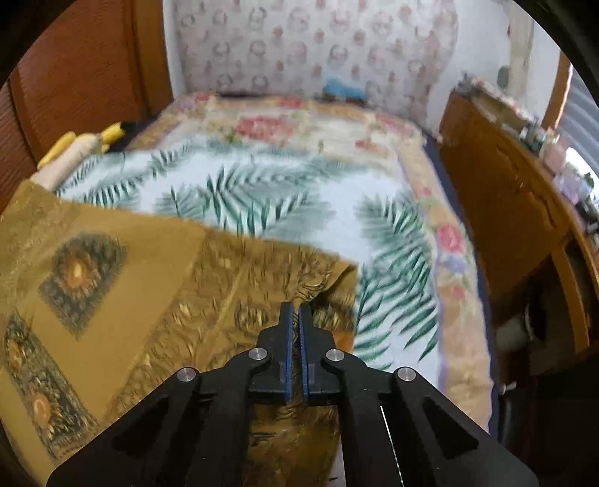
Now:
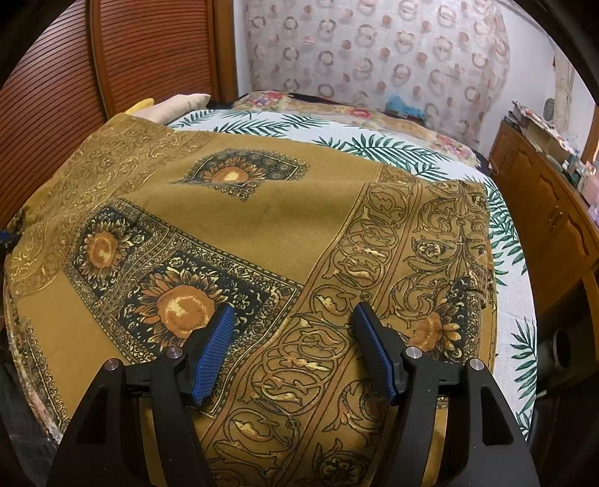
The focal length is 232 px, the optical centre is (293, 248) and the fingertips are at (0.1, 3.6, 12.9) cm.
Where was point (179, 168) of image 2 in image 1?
[48, 259]
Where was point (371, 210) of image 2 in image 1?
[172, 323]
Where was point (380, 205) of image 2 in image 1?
[183, 315]
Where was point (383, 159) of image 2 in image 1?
[233, 206]
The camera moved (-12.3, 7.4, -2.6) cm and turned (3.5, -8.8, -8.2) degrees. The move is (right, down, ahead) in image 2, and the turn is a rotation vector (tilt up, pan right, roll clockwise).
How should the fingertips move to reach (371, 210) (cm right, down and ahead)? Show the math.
Same point in image 1: (172, 323)
Lens distortion: too large to triangulate
Depth by eye: about 15.7 cm
Right of the camera: about 5.6 cm
Down from the camera: about -2.7 cm
Offset = (right, down, depth) - fingertips = (5.6, -2.7, 15.7) - (0.1, 3.6, 12.9) = (5.5, -6.3, 2.8) cm
Is that point where the fingertips would close? no
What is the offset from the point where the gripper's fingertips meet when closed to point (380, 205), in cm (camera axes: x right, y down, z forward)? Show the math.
Same point in image 1: (183, 315)
Lens distortion: too large to triangulate
Depth by eye: about 15.8 cm
Right of the camera: about 6.4 cm
Down from the camera: about -3.1 cm
Offset = (right, down, depth) - fingertips = (6.4, -3.1, 15.8) - (0.1, 3.6, 12.9) = (6.3, -6.7, 2.9) cm
Is that point where the fingertips would close? no
